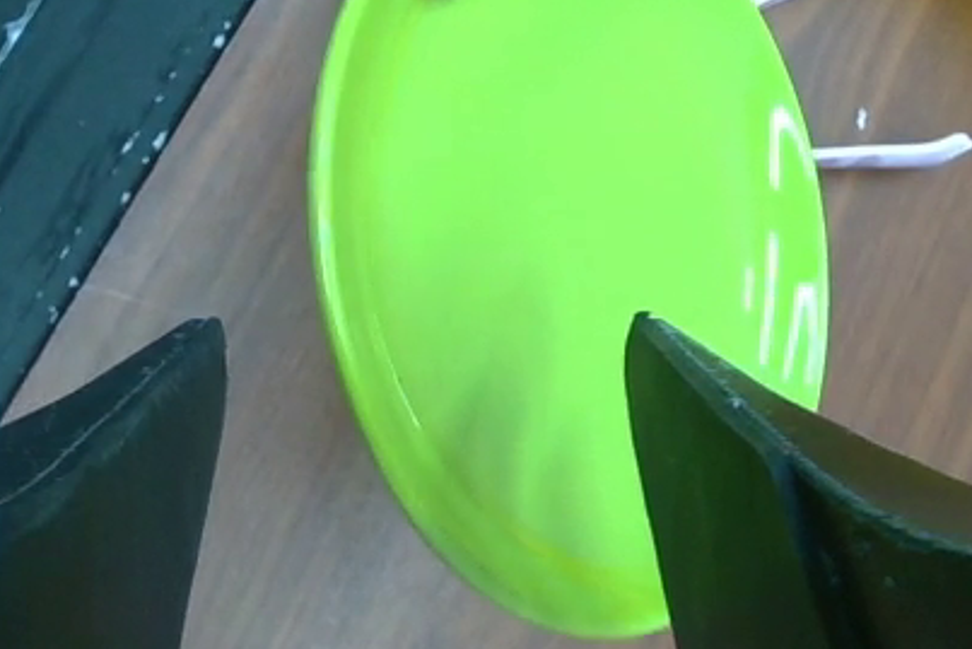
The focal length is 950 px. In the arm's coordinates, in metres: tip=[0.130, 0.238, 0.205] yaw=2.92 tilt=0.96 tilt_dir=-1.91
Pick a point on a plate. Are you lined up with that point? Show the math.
Plate: at (560, 148)
Going straight down, the gripper lands at: (413, 335)
Gap right in the image ≈ 0.032 m
Gap up in the image ≈ 0.036 m
Image right, in the arm's axes = (cos(yaw), sin(yaw)) = (cos(2.92), sin(2.92)) = (-0.976, 0.220)
Image up, in the arm's axes = (-sin(yaw), cos(yaw)) = (-0.220, -0.976)
Move = gap right × image right + gap up × image up = 0.032 × (-0.976, 0.220) + 0.036 × (-0.220, -0.976) = (-0.039, -0.028) m
Target = tip + move = (0.130, 0.238) + (-0.039, -0.028) = (0.091, 0.210) m
Length of the move = √((-0.039)² + (-0.028)²) = 0.048 m
Lined up (within 0.02 m)? 0.048 ≥ 0.02, so no
